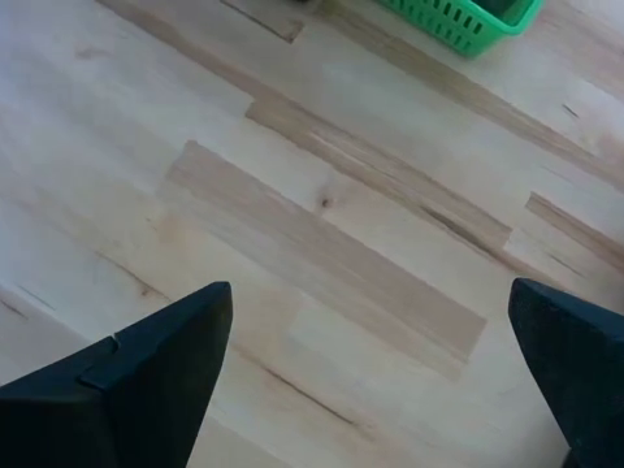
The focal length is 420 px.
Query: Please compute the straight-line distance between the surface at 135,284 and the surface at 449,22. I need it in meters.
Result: roughly 0.246 m
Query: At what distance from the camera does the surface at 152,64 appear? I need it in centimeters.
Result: roughly 27.8 cm
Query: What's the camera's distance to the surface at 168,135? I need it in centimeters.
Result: roughly 27.2 cm
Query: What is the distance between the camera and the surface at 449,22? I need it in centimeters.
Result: roughly 25.0 cm
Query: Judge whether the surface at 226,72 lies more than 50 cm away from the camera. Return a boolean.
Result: false
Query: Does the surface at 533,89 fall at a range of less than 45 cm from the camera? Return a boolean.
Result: true
